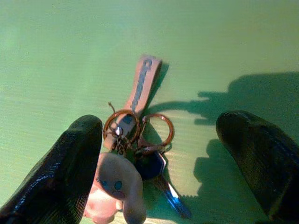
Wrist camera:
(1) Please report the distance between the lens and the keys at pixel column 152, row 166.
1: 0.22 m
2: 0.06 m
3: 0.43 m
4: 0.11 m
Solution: 4
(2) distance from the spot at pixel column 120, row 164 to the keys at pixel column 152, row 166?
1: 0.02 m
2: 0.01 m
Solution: 1
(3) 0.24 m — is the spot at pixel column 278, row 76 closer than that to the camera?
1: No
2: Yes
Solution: 2
